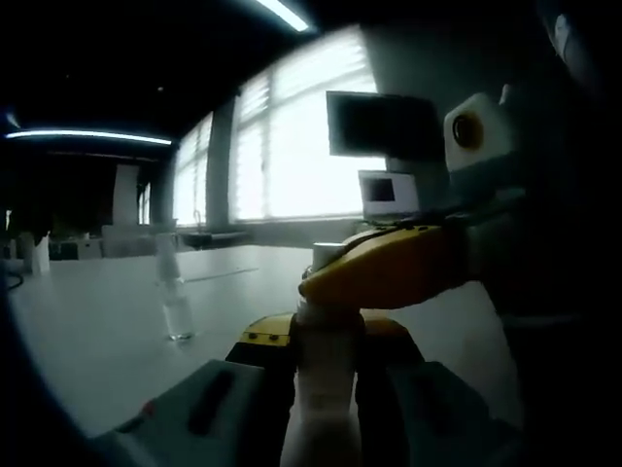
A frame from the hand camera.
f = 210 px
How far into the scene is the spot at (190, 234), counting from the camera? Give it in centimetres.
Looks like 190.8 centimetres.

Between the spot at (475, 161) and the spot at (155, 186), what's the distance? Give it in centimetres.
That's roughly 610.7 centimetres.

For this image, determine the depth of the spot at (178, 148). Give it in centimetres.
About 338.0 centimetres.

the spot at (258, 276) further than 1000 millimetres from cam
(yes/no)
No

